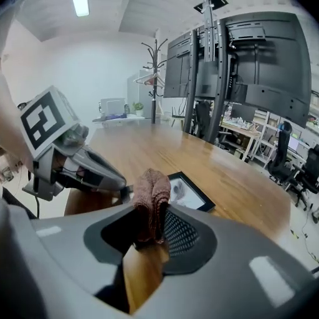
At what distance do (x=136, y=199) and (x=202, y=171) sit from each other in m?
0.23

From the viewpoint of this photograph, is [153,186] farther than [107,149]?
No

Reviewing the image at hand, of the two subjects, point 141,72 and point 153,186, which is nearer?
point 153,186

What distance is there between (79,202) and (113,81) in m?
2.24

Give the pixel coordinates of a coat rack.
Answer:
[153, 68]

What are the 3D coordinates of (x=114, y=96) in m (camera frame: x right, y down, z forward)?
(-0.914, -1.315, 1.589)

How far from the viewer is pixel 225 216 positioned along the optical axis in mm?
146

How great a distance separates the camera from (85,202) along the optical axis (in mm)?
144

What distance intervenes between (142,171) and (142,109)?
1.15 metres

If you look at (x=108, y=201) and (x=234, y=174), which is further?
(x=234, y=174)

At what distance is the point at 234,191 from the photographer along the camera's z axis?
0.20 meters

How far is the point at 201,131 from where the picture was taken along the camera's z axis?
4.668 ft

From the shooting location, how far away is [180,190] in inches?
7.36

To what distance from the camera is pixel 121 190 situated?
17.0cm

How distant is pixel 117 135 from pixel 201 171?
466mm

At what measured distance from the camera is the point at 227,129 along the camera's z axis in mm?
2488

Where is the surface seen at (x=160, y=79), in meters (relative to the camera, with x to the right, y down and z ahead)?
(0.020, -0.978, 0.941)

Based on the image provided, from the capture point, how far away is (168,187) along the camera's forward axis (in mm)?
108

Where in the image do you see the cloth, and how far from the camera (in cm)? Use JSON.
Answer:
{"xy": [151, 198], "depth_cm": 9.8}
